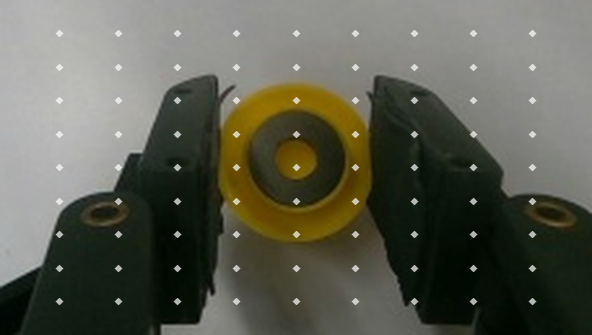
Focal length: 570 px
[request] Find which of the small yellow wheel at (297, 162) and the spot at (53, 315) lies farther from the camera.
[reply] small yellow wheel at (297, 162)
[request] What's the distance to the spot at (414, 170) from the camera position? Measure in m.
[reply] 0.080
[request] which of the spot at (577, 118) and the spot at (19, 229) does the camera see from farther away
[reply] spot at (577, 118)
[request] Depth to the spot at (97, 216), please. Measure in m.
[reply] 0.068
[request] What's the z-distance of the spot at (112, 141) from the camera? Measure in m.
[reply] 0.126
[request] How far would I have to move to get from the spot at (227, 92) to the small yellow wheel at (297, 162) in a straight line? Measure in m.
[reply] 0.045
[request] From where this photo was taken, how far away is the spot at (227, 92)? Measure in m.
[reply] 0.129
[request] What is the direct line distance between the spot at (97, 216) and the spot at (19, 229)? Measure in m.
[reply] 0.059
